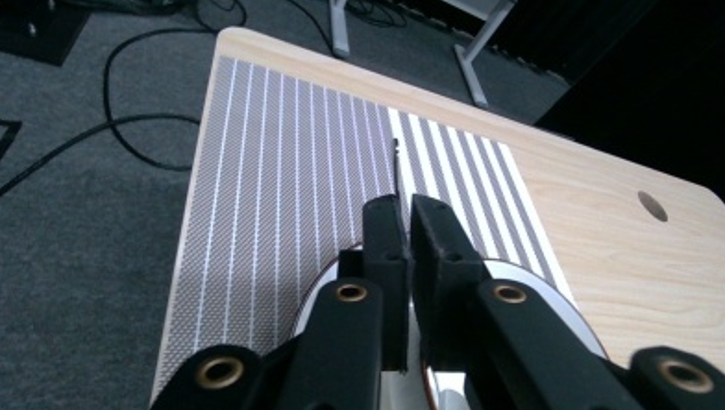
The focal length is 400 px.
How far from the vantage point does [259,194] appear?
0.848 feet

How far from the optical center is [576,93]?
155.8 cm

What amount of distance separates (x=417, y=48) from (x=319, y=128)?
1837 mm

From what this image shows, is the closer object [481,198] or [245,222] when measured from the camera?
[245,222]

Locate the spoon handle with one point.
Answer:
(396, 168)

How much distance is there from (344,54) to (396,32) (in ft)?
1.647

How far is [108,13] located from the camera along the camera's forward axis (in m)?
1.202

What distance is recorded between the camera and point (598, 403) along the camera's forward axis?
4.6 centimetres

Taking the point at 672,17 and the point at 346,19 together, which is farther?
the point at 346,19

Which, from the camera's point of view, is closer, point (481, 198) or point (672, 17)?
point (481, 198)

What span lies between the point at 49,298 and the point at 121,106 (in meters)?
0.524

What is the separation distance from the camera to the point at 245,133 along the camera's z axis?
28.3cm

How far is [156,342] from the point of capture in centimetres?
76.6

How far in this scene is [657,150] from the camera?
1.463 metres

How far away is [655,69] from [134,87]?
1.708 m

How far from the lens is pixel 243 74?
0.318m

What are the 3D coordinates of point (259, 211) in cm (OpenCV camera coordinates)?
(-6.4, 0.4, 25.2)

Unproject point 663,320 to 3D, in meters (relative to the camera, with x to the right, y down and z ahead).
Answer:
(0.286, 0.110, 0.375)
